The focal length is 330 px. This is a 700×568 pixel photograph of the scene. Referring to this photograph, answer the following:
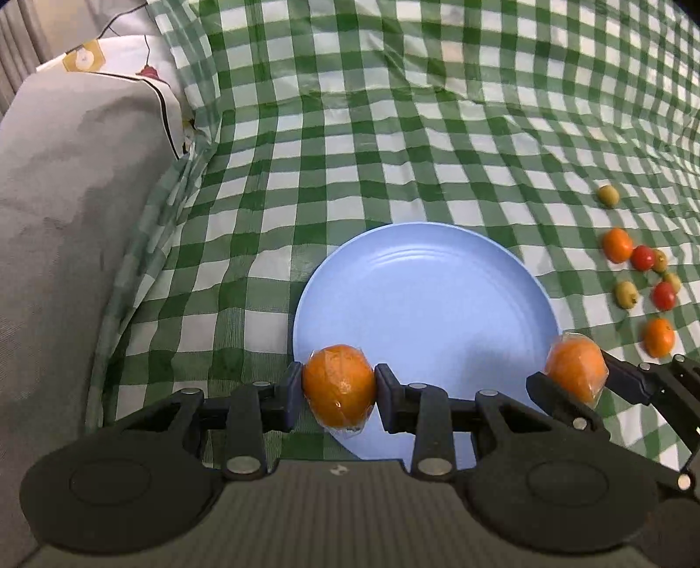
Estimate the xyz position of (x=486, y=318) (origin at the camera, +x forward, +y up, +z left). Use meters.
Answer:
(0.232, -0.021, -0.112)

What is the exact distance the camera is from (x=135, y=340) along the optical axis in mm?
232

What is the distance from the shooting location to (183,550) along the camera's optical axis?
0.034 meters

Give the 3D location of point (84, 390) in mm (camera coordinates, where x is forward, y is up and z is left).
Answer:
(187, -78, 201)

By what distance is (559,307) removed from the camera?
9.36 inches

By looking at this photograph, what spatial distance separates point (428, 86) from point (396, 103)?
5.6 centimetres

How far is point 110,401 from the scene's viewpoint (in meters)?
0.202

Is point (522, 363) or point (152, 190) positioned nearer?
point (522, 363)

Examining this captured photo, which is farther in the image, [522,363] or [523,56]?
[523,56]

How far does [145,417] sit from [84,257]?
7.94 inches

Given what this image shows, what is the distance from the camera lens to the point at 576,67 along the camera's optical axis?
320 millimetres

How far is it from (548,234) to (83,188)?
43.0 cm

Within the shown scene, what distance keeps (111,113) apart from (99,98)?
2.6 cm

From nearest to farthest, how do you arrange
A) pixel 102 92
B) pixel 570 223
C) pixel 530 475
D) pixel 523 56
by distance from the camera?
1. pixel 530 475
2. pixel 102 92
3. pixel 570 223
4. pixel 523 56

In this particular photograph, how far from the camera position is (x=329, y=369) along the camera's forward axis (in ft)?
0.421

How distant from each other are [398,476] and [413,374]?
0.166 metres

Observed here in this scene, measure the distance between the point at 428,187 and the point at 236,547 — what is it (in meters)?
0.328

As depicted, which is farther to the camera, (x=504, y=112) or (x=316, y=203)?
(x=504, y=112)

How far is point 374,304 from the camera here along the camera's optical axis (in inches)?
9.58

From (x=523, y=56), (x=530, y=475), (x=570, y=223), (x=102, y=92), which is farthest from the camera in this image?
(x=523, y=56)

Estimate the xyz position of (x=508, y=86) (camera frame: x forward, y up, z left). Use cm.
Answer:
(36.6, 30.6, -24.9)

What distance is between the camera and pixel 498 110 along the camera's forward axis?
368 millimetres

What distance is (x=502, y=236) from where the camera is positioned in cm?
27.9
